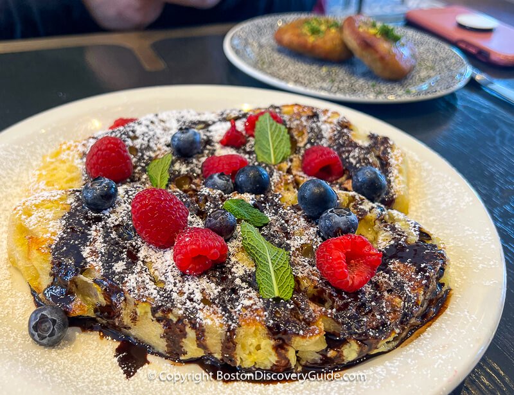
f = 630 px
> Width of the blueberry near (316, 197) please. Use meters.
Something like 0.017 m.
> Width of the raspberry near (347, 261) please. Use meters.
Something like 0.025 m.
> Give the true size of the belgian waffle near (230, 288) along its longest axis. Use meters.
Roughly 0.176 m.
